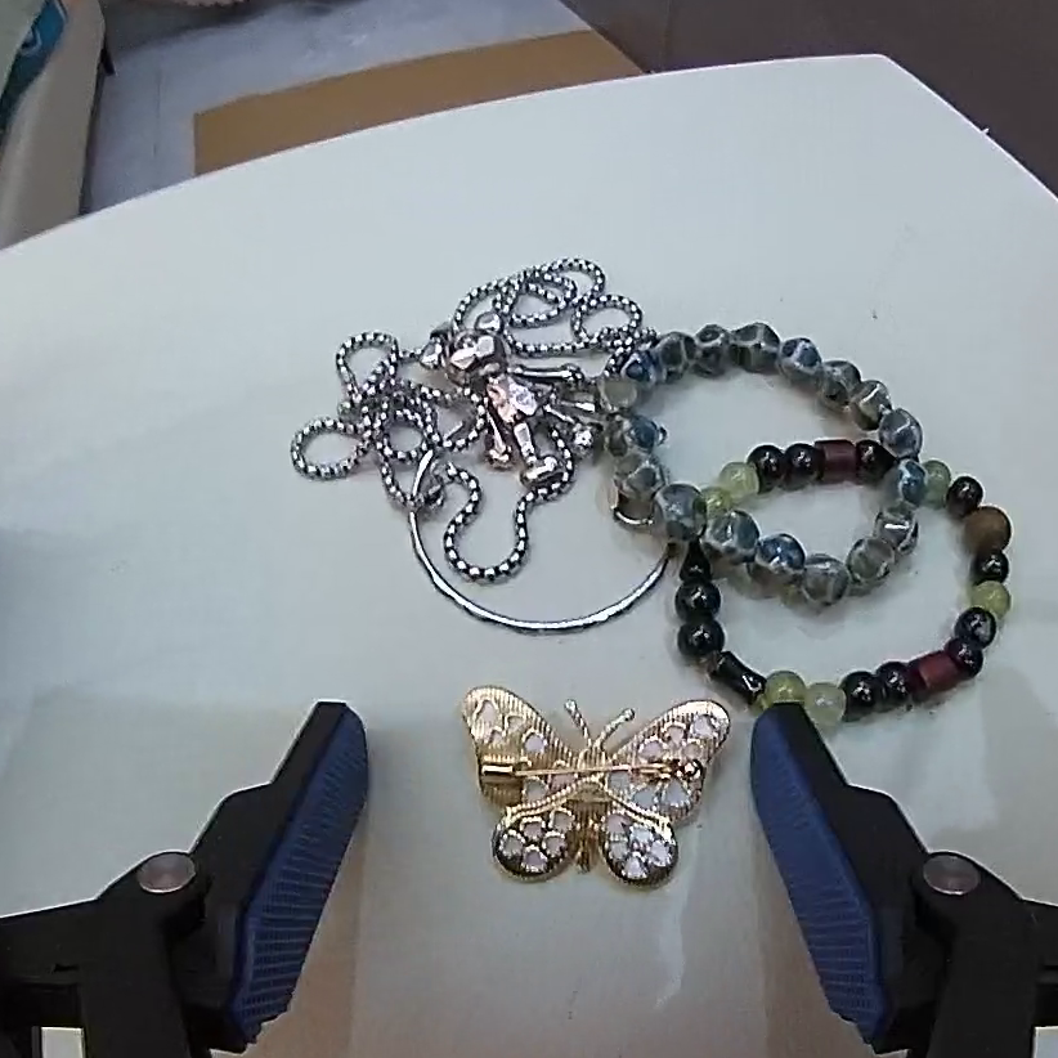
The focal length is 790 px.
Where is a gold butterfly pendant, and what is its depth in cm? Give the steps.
Pixel: (608, 798)
Endpoints: (479, 781), (702, 795)
Span in the image = √((702 - 479)² + (795 - 781)²) = 223 px
Physical span ≈ 3.5 cm
Distance = focal length × physical span / span in the image = 790 × 3.5 / 223 = 12.4 cm
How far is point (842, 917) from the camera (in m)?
0.07
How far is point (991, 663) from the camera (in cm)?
12.9
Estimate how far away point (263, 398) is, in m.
0.16
